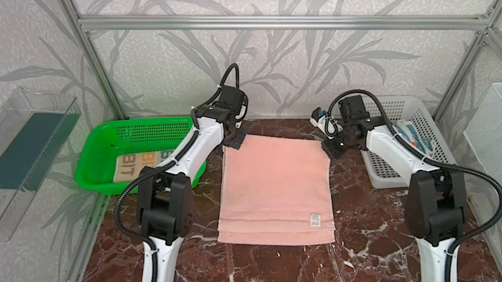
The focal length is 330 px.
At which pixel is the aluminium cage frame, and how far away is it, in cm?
(88, 25), 95.5 cm
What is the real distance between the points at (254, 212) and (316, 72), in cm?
52.4
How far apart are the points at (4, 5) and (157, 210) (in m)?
0.58
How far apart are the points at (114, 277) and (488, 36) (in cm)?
125.6
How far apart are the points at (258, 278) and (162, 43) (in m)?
0.76
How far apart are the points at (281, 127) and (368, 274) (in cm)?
57.6
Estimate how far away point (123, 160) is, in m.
1.08
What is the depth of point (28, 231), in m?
0.80
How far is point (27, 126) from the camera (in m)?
0.78
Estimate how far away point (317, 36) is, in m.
1.03
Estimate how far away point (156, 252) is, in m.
0.61
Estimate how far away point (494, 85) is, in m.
0.81
